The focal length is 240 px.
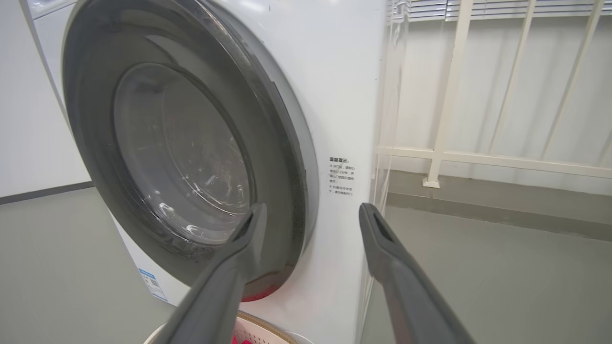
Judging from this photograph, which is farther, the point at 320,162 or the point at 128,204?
the point at 128,204

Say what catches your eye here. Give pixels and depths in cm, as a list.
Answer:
- white railing (478, 157): 102.2 cm

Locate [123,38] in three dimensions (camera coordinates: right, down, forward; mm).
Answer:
(-228, -192, 282)

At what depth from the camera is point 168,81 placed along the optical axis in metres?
0.361

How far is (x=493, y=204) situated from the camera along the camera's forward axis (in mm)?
978

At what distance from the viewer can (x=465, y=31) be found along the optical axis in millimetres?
853

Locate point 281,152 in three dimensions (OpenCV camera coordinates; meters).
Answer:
(-0.025, -0.042, 0.251)

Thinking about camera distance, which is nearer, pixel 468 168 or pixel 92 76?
pixel 92 76

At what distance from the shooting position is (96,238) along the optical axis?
1.011m

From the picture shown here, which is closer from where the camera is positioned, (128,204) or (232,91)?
(232,91)

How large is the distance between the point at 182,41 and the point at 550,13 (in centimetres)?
127.8

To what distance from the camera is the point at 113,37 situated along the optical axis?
28.5 centimetres

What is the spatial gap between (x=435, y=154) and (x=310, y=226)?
100.8cm

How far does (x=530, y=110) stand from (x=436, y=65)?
0.435m

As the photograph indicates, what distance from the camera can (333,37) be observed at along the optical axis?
21.7cm

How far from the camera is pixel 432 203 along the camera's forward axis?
3.452ft

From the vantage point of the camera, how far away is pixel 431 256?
0.814m

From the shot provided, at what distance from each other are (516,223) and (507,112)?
1.569ft
